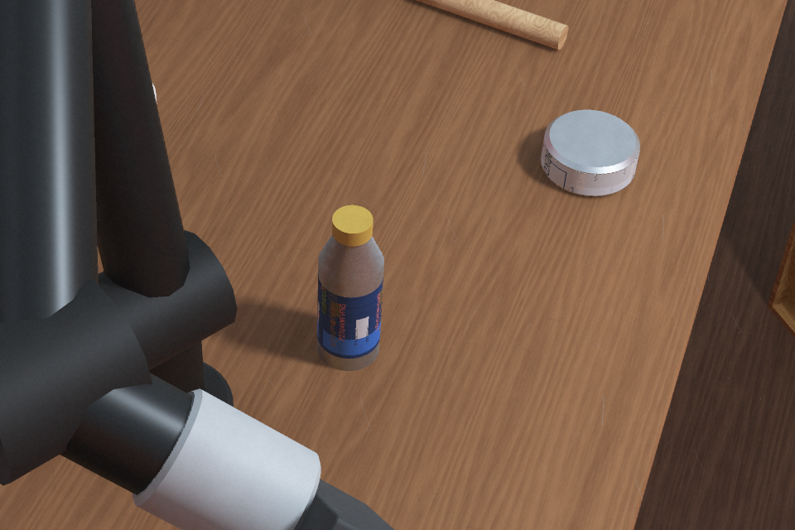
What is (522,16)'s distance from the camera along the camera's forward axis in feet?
5.006

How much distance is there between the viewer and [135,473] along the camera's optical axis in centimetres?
77.8

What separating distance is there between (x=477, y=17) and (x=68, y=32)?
30.91 inches

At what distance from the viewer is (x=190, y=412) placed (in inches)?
30.90

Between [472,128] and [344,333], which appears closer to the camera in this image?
[344,333]

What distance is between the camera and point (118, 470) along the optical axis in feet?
2.552

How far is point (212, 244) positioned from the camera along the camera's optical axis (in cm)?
132.4

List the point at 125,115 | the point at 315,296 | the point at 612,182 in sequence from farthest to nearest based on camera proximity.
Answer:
the point at 612,182
the point at 315,296
the point at 125,115

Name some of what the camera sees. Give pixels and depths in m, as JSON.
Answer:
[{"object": "can", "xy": [590, 152], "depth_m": 1.375}]

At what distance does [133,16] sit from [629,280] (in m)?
0.537

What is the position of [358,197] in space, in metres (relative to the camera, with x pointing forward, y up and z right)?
(1.373, 0.059, -0.034)

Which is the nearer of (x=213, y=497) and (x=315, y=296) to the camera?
(x=213, y=497)

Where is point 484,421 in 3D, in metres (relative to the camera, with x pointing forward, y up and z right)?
(1.205, -0.120, 0.067)

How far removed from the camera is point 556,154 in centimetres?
137.4

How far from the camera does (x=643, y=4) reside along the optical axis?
5.216 feet

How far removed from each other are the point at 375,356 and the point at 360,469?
10.9 cm

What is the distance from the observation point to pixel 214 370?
46.59 inches

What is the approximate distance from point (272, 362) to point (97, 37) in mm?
380
